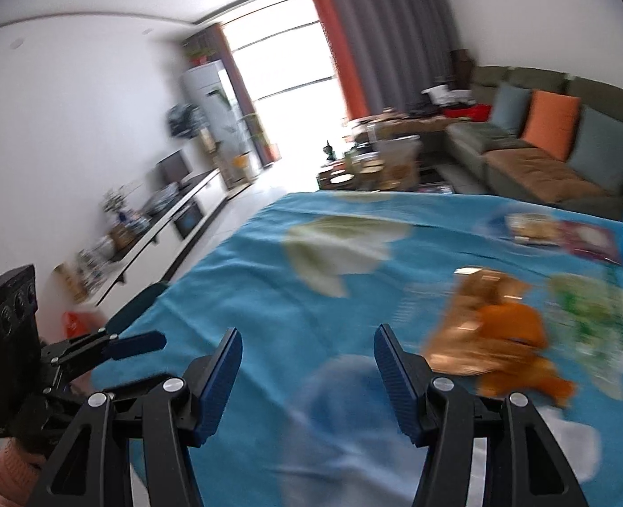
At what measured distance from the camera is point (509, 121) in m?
1.430

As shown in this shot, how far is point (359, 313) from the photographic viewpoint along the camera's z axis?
9.05 inches

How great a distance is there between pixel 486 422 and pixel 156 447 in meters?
0.092

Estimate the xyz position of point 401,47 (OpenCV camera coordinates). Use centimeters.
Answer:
(115.4, -264.0, 263.4)

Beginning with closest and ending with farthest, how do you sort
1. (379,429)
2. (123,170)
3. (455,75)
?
(379,429)
(123,170)
(455,75)

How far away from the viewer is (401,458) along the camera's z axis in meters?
0.124

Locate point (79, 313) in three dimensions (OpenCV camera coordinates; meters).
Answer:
(-1.473, 0.361, 1.244)

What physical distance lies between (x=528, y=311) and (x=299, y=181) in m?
2.856

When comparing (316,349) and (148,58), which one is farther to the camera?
(148,58)

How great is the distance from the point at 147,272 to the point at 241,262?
5.717 ft

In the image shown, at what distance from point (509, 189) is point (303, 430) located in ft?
4.957

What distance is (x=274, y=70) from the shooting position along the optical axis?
10.463 ft

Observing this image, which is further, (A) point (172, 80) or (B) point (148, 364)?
(A) point (172, 80)

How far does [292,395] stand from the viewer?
18.1 centimetres

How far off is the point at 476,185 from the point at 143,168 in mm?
2849

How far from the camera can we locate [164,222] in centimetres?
196.7

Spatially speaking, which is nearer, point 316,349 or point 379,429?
point 379,429

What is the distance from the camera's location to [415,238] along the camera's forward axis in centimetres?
29.2

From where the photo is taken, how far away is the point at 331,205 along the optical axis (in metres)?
0.411

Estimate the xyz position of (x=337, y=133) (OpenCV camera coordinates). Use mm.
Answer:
(380, -1751, 3722)

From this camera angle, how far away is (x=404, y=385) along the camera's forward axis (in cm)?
7.5

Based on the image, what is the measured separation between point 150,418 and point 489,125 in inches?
93.53

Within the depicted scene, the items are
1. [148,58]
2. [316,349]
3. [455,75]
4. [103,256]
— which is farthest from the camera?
[455,75]
